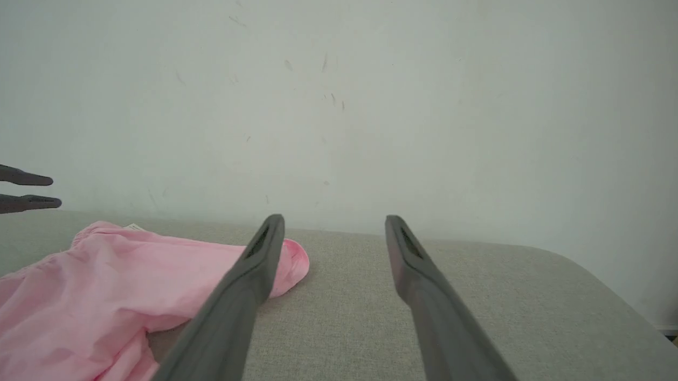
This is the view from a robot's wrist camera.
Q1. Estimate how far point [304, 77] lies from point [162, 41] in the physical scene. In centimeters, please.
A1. 25.7 cm

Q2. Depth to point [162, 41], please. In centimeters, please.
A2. 47.1 cm

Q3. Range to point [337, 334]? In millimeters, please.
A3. 232 mm

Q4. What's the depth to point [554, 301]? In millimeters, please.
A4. 304 mm

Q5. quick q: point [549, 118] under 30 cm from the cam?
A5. No

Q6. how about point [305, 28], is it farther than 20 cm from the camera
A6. Yes

